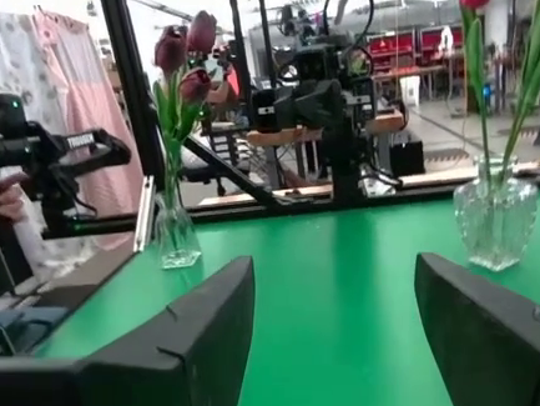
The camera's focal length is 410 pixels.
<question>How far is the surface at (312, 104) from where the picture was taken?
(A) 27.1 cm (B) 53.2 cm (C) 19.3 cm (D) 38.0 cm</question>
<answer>B</answer>
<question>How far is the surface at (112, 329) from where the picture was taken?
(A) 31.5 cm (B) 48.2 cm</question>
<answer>B</answer>
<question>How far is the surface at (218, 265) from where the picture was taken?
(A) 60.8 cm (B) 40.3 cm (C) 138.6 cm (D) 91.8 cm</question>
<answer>A</answer>
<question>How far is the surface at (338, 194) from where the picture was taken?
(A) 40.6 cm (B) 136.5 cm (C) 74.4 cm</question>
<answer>C</answer>
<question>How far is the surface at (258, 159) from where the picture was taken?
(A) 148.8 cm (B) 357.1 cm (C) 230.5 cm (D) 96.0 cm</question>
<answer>C</answer>
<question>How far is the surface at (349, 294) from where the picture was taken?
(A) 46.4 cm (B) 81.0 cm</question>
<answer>A</answer>
